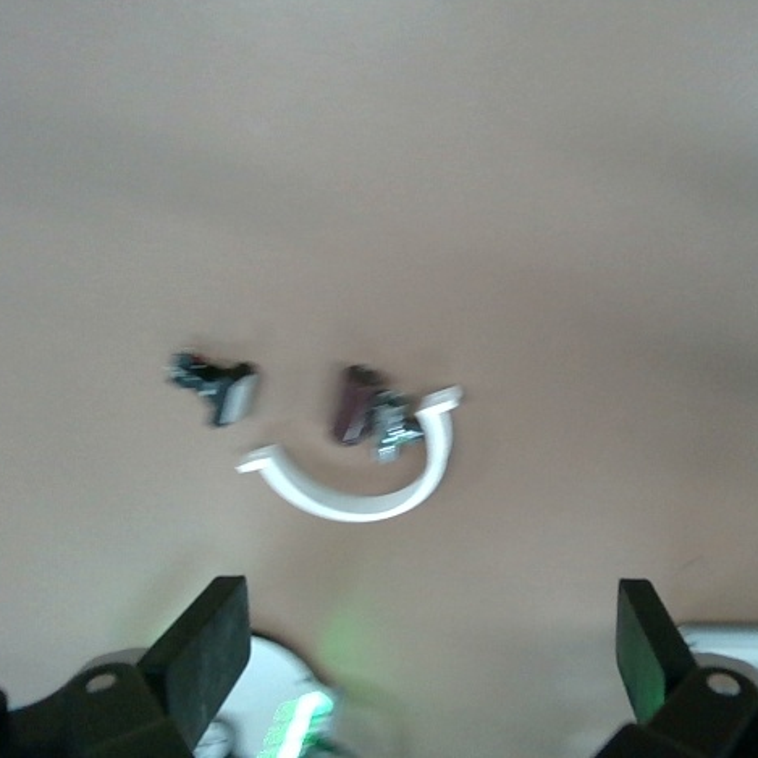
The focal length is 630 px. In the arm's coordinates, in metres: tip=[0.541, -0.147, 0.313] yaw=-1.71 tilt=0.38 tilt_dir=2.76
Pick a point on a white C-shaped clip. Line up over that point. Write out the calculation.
White C-shaped clip: at (354, 508)
Where the gripper would land: (499, 269)
Error right in the image ~ -0.126 m
Error up in the image ~ -0.217 m
Image right, in the arm's axes = (cos(yaw), sin(yaw)) = (cos(-1.71), sin(-1.71)) = (-0.139, -0.990)
Image up, in the arm's axes = (-sin(yaw), cos(yaw)) = (0.990, -0.139)
Move = error right * image right + error up * image up = -0.126 * (-0.139, -0.990) + (-0.217) * (0.990, -0.139) = (-0.197, 0.155) m
Target = tip + move = (0.541, -0.147) + (-0.197, 0.155) = (0.344, 0.008) m
Length of the move = sqrt((-0.197)**2 + 0.155**2) = 0.251 m
Lined up to begin with (within 0.02 m)? 0.251 >= 0.02, so no
